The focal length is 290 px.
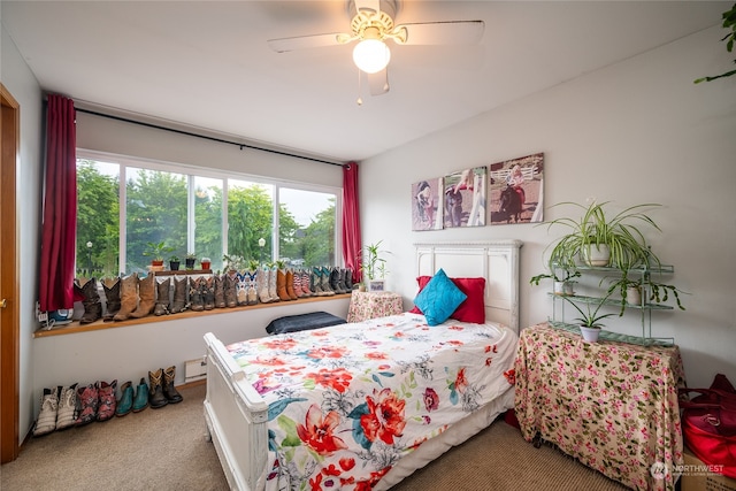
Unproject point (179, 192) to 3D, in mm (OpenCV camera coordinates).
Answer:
(-2067, -581, 3191)

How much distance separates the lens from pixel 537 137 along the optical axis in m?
2.42

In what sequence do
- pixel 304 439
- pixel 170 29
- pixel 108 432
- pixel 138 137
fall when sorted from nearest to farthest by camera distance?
pixel 304 439 < pixel 170 29 < pixel 108 432 < pixel 138 137

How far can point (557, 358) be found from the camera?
1.88 m

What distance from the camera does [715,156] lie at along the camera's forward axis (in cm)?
167

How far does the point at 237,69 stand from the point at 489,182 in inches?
89.9

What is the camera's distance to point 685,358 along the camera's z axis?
5.76 feet

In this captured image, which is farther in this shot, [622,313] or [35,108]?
[35,108]

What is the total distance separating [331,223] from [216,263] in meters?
1.66

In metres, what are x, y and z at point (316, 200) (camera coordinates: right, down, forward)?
(-0.75, -0.66, 4.24)

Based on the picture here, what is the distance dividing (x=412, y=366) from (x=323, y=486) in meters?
0.74

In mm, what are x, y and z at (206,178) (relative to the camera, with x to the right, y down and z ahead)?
(-1864, -769, 3350)

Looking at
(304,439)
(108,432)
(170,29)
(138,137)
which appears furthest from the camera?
(138,137)

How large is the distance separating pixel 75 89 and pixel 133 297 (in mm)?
1787

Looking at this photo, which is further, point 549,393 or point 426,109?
point 426,109

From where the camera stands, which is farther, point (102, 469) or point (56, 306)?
point (56, 306)

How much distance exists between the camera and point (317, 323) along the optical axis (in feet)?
10.2

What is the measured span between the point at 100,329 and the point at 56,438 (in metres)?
0.77

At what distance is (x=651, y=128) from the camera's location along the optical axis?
1884 millimetres

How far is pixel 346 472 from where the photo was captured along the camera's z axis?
1346 millimetres

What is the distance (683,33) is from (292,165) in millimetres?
3626

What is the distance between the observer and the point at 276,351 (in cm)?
189

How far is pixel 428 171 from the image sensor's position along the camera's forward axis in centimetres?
332
